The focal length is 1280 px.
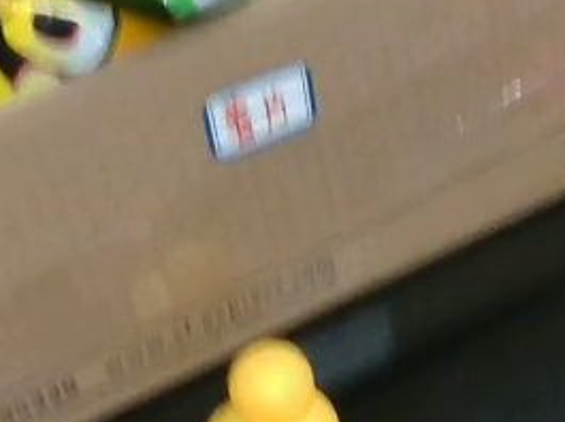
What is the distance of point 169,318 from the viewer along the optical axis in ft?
1.522

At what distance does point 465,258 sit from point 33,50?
202 mm

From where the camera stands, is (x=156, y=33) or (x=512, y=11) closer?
(x=156, y=33)

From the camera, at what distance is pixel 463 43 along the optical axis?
1.475 ft

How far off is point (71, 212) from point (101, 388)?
0.089m

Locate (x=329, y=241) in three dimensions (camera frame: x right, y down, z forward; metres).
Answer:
(0.017, 0.012, 0.480)

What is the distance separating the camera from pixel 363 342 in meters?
0.496

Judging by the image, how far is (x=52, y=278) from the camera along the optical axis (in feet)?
1.389

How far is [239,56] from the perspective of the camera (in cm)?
40.5

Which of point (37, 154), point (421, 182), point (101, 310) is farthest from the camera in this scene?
point (421, 182)

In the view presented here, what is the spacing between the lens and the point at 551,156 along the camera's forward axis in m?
0.514

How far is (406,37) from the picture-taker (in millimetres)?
435

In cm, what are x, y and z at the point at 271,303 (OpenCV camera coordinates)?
(-0.4, 3.5, 48.7)

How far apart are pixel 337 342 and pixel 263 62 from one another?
5.29 inches

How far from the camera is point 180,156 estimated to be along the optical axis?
0.418 meters

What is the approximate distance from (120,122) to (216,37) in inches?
1.57

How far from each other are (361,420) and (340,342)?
39 mm

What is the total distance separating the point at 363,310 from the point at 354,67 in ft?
0.382

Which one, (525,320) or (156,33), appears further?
(525,320)

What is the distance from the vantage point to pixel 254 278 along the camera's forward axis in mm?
473

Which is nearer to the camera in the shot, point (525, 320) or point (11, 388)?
point (11, 388)

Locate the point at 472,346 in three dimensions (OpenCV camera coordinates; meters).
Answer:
(0.071, 0.051, 0.485)

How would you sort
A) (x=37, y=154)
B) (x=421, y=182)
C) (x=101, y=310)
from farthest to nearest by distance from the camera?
1. (x=421, y=182)
2. (x=101, y=310)
3. (x=37, y=154)
